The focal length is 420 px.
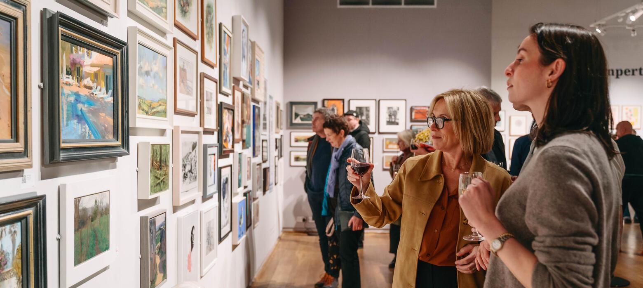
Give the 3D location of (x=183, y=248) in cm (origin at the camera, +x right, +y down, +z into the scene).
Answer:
(-75, 57, 230)

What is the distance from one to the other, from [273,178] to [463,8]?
4642 mm

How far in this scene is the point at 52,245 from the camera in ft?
4.07

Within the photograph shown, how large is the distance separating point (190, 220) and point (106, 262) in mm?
904

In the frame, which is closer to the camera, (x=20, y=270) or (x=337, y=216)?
(x=20, y=270)

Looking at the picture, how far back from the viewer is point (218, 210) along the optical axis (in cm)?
313

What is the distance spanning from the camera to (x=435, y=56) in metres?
7.64

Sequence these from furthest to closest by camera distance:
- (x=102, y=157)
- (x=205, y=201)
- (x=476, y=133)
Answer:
(x=205, y=201)
(x=476, y=133)
(x=102, y=157)

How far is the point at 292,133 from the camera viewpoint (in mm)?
7578

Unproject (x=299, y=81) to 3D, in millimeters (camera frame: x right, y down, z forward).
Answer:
(-399, -1138, 7633)

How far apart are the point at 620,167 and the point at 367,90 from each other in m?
6.17

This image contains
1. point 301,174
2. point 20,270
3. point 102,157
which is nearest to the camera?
point 20,270

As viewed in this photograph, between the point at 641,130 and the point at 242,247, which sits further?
the point at 641,130

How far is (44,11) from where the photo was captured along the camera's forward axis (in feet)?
3.85

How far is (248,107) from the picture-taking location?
4070 millimetres

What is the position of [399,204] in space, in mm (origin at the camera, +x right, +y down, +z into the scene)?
(377, 292, 2037)

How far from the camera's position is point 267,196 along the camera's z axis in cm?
557

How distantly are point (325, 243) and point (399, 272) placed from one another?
2868mm

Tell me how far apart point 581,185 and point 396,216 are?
1158 mm

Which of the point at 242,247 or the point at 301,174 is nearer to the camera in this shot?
the point at 242,247

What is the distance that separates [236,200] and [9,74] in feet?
8.76

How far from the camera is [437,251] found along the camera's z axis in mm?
1846

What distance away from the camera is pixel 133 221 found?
175cm
